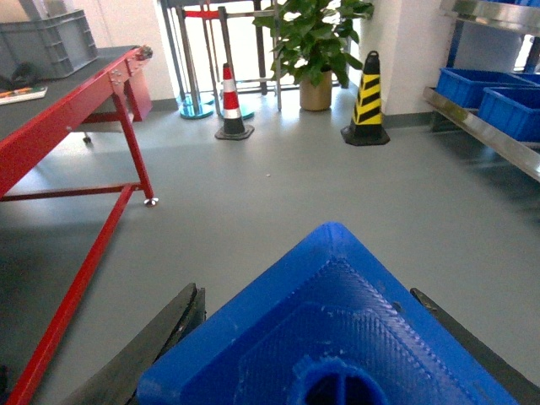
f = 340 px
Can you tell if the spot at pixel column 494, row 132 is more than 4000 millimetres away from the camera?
no

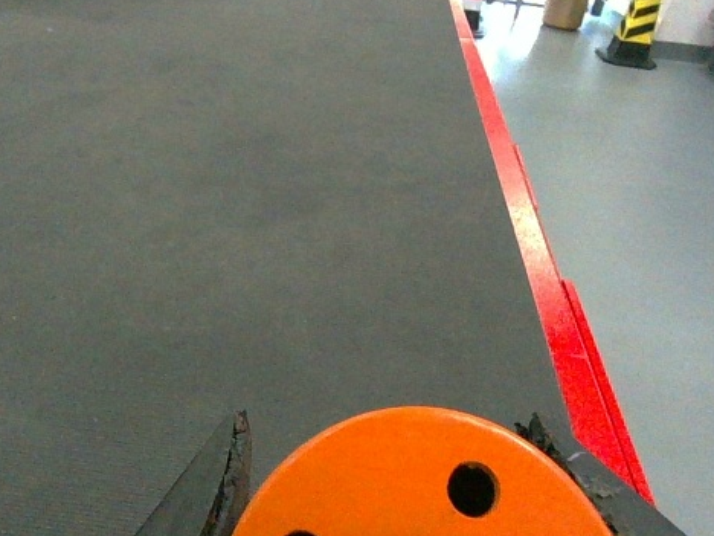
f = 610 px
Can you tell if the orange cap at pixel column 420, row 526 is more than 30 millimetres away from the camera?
yes

